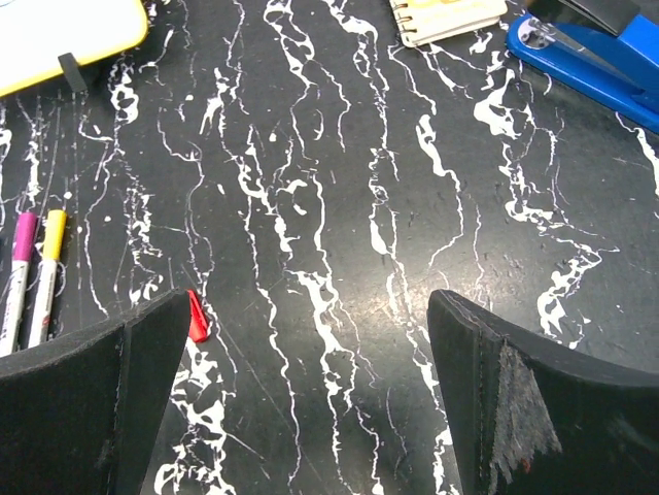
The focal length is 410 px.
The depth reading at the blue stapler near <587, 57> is 288 mm.
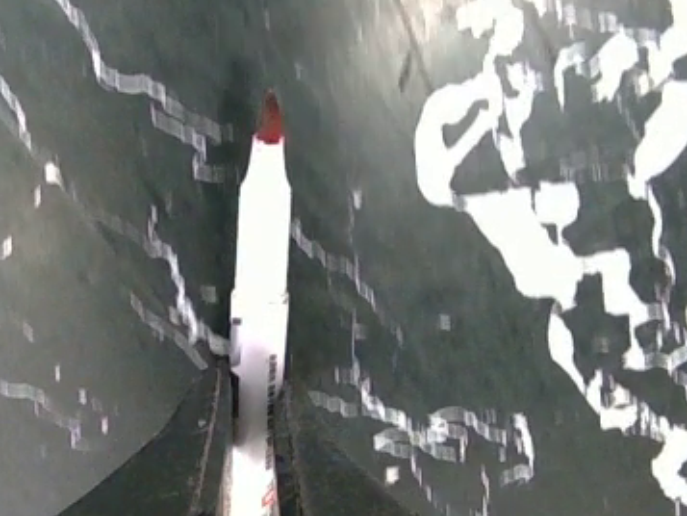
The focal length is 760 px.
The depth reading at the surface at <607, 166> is 137 mm.
